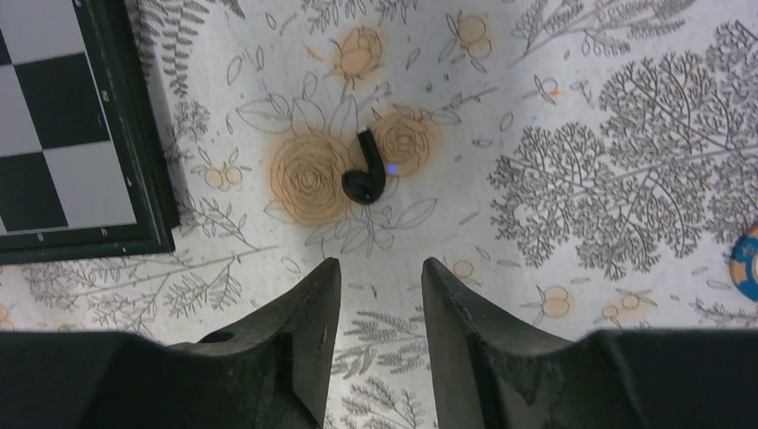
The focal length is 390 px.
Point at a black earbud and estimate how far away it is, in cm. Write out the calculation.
Position in the image: (364, 183)
Edge pixels: (356, 201), (377, 145)
Apparent size = sqrt((377 - 356)**2 + (201 - 145)**2) = 60 px
Real size ~ 2.5 cm
Depth = focal length * real size / apparent size = 390 * 2.5 / 60 = 16.2 cm
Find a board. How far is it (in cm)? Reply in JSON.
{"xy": [88, 206], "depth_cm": 17.1}
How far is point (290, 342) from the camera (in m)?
0.073
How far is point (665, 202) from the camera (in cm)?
15.1
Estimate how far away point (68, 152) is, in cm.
16.6
